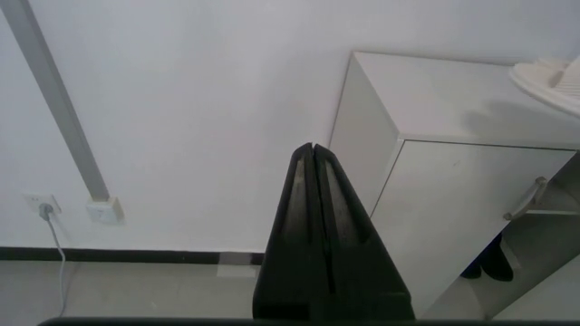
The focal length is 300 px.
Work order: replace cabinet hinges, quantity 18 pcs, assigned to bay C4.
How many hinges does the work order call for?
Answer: 18 pcs
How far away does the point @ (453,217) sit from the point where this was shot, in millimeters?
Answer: 375
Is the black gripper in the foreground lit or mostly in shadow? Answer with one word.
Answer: Shadow
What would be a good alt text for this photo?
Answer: A dark gripper points toward a plain white wall beside a white cabinet.
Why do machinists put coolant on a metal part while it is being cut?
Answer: Coolant carries away heat and reduces friction, which helps the cutting tool last longer.
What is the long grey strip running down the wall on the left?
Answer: It looks like a cover or channel for cables, leading down to a wall outlet.
